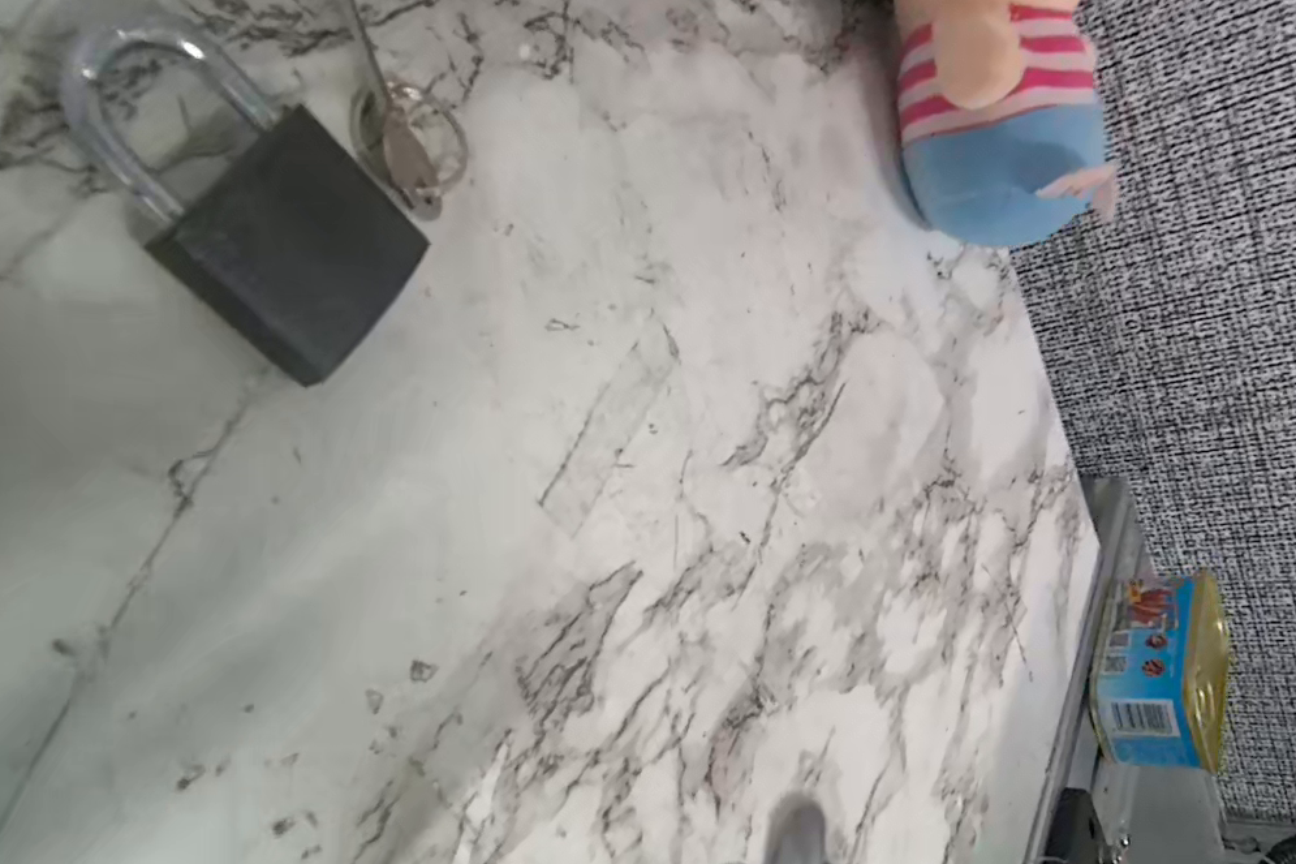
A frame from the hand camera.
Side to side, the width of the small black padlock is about 3 cm.
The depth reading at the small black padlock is 13 cm.
